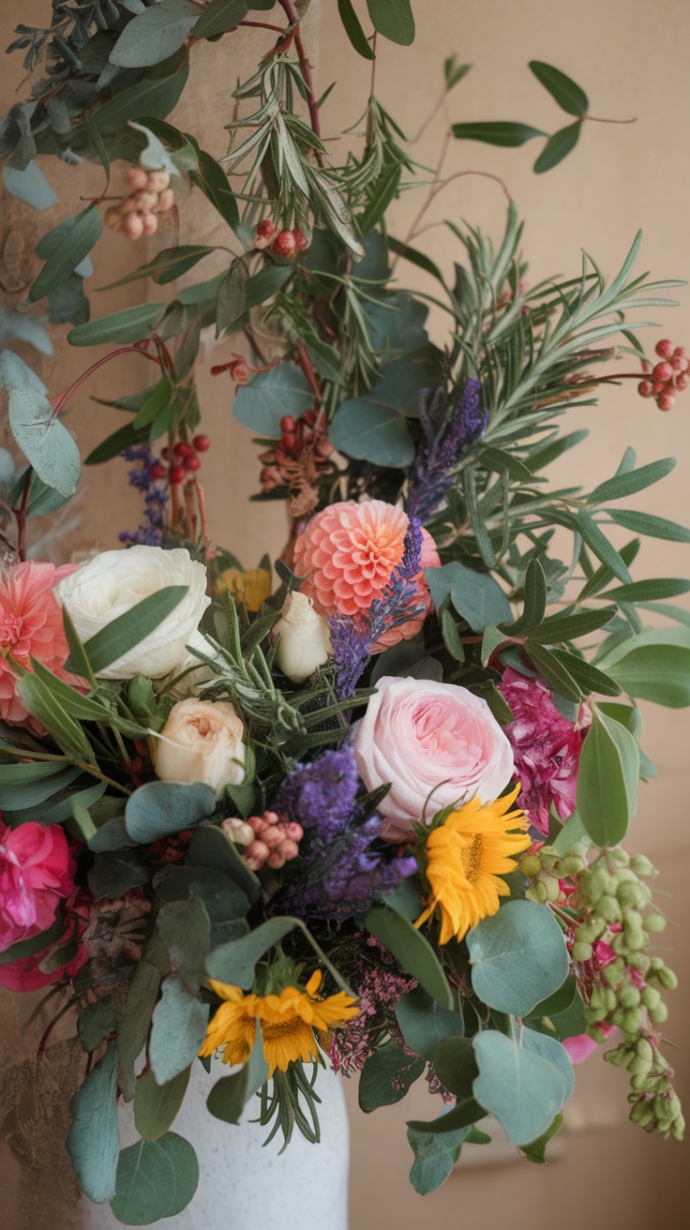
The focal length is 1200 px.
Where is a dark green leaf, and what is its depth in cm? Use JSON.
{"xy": [96, 1130], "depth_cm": 53.3}
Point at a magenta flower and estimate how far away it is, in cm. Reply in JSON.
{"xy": [541, 749], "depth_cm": 58.4}
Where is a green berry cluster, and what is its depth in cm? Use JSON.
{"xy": [627, 982], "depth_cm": 53.2}
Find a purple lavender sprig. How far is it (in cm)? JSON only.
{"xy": [378, 615], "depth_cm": 54.4}
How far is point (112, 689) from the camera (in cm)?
52.5
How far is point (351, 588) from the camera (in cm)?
58.4
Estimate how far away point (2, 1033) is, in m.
0.678
